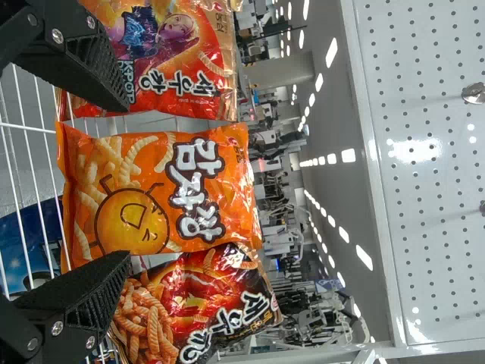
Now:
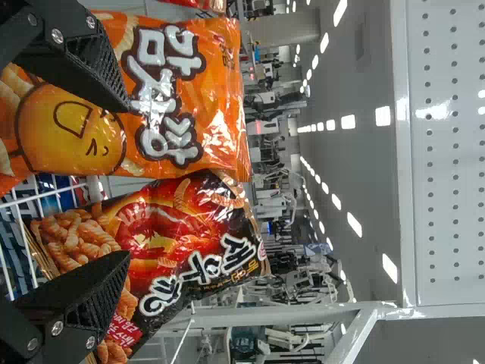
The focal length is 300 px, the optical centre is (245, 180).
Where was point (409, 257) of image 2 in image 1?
[395, 303]
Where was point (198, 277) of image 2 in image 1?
[224, 329]
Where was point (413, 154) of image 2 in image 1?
[389, 219]
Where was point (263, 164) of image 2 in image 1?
[267, 200]
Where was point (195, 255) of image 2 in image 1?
[221, 311]
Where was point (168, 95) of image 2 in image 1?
[198, 190]
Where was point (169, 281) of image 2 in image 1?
[202, 334]
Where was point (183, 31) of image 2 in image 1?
[207, 141]
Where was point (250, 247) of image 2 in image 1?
[264, 300]
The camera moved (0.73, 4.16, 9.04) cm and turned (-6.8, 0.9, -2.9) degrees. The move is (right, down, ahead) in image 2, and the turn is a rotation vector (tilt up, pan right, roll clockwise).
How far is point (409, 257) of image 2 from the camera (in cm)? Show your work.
Match in image 1: (395, 303)
Lens distortion: small
With the camera's turn undone = (395, 303) rotated by (6.8, -0.9, 2.9) degrees = (378, 269)
Disparity in x = 378 - 409 = -31 px
Pixels from centre = 378 - 245 = 133 px
Depth = (focal length * move right - pixels from centre * move ahead) / disparity = (300 * 0.73 - 133 * 9.04) / (-31) = (219 - 1202.32) / (-31) = -983.32 / (-31) = 31.7 cm
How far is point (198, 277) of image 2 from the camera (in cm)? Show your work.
Match in image 1: (224, 329)
Lens distortion: small
With the camera's turn undone = (224, 329) rotated by (6.8, -0.9, 2.9) degrees = (214, 286)
Disparity in x = 214 - 198 = 16 px
Pixels from centre = 214 - 245 = -31 px
Depth = (focal length * move right - pixels from centre * move ahead) / disparity = (300 * 0.73 - (-31) * 9.04) / 16 = (219 - (-280.24)) / 16 = 499.24 / 16 = 31.2 cm
